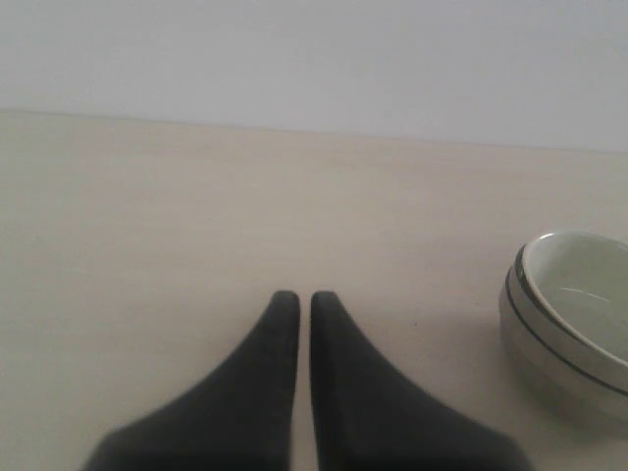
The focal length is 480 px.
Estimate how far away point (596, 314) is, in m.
0.361
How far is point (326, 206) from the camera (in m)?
0.524
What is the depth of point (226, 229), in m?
0.471
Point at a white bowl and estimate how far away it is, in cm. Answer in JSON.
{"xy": [584, 289], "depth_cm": 36.7}
